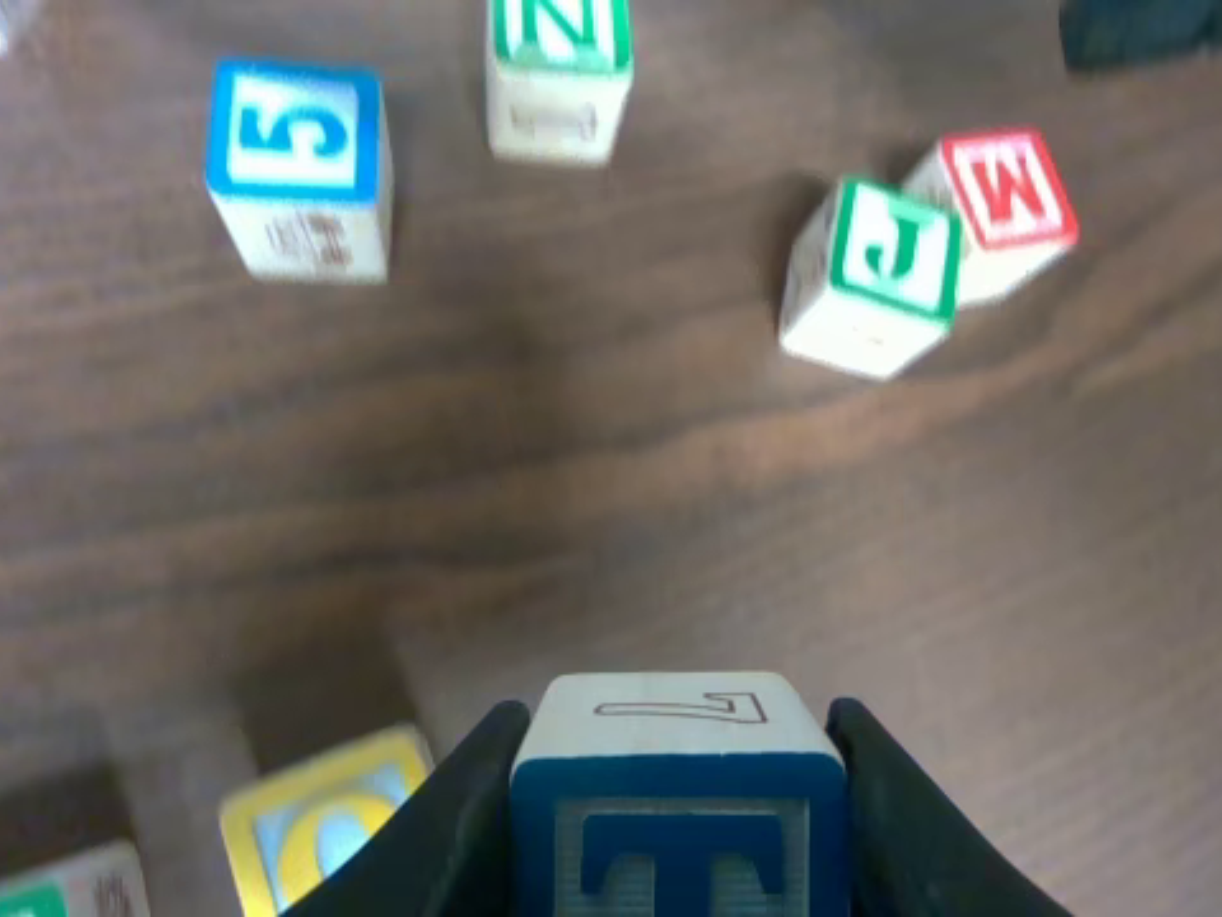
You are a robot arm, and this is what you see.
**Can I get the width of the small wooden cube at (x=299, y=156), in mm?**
~32 millimetres

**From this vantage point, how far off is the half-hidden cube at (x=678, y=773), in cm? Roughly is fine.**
~7 centimetres

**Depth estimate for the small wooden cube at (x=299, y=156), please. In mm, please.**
~155 millimetres

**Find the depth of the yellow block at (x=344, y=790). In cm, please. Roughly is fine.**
~13 centimetres

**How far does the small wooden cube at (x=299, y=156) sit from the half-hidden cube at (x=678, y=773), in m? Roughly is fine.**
~0.14 metres

